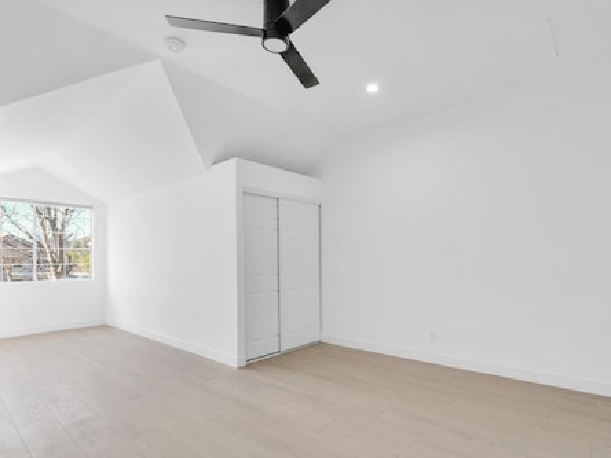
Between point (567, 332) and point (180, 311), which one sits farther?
point (180, 311)

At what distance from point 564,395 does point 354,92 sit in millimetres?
3410

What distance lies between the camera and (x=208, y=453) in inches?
83.4

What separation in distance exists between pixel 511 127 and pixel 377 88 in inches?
54.5

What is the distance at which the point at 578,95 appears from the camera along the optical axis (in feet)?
10.0

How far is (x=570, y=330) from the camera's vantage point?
294cm

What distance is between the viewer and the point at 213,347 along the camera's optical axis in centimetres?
417

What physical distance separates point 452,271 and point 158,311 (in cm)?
415

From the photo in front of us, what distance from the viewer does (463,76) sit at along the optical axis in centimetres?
323

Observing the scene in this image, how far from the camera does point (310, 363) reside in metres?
3.91

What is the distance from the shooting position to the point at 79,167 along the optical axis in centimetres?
554

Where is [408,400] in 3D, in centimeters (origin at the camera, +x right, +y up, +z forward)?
(88, -148, 282)

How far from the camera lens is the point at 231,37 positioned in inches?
107

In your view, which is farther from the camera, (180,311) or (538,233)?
(180,311)

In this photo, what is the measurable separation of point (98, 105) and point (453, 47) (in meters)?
3.49

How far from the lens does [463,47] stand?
2.81 metres

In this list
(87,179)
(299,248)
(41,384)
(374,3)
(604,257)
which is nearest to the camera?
(374,3)

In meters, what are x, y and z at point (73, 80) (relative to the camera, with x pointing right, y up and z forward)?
(-1.98, 1.26, 3.14)

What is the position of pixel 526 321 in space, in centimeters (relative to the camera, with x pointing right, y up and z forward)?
(214, -90, 318)

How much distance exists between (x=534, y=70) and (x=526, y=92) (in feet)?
0.86

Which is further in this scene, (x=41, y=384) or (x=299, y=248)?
(x=299, y=248)

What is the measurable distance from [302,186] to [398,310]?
209cm

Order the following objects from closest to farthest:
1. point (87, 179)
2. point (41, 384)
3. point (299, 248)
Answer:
point (41, 384) → point (299, 248) → point (87, 179)
